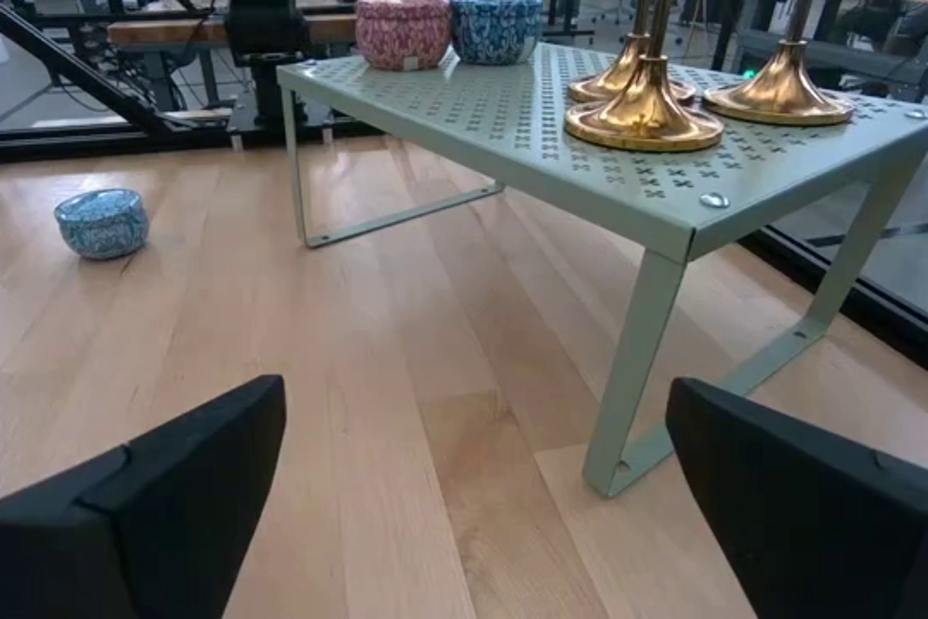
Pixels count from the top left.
Question: I need to know whether the small blue patterned tin at pixel (x=102, y=215) is less than 26 centimeters from the hand's fingertips. Format: JSON
Answer: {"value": false}

Question: can u tell if the pink tin at pixel (x=404, y=35) is left or right of gripper
Format: JSON
Answer: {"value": "left"}

Question: Operator here: in the gripper camera, should I jog up or down to aim at the pink tin at pixel (x=404, y=35)? Format: JSON
Answer: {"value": "up"}

Question: Tell me how much farther the gripper must advance to line up with the pink tin at pixel (x=404, y=35). (Unit: cm) Format: JSON
Answer: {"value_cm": 29.3}

